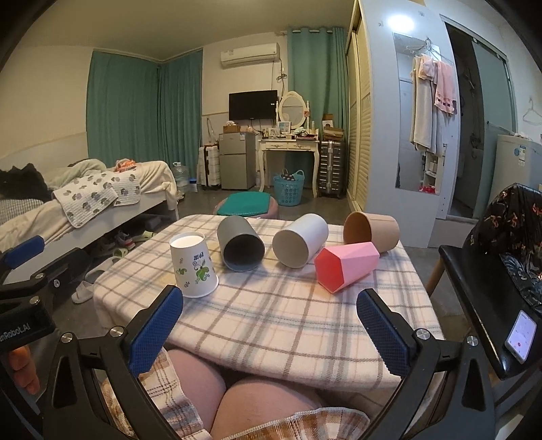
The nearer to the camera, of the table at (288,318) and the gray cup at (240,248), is the table.
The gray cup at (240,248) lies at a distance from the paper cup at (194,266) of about 128 mm.
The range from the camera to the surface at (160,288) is 300 mm.
